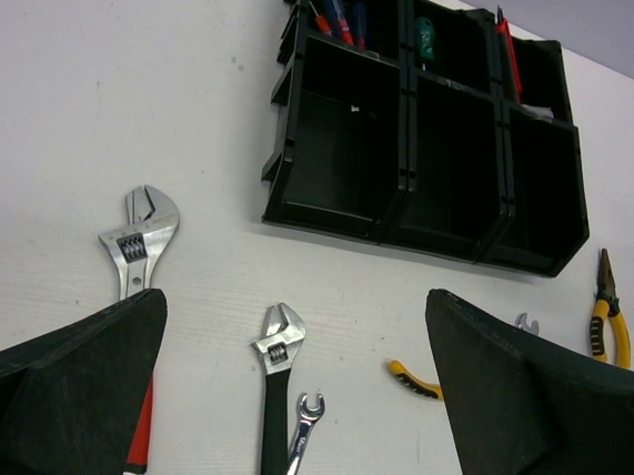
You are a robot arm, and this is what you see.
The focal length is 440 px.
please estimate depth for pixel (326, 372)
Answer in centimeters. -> 40.0 cm.
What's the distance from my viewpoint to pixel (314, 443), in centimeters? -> 37.6 cm.
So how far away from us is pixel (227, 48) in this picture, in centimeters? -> 46.5 cm.
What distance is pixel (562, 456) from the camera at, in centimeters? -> 7.0 cm.
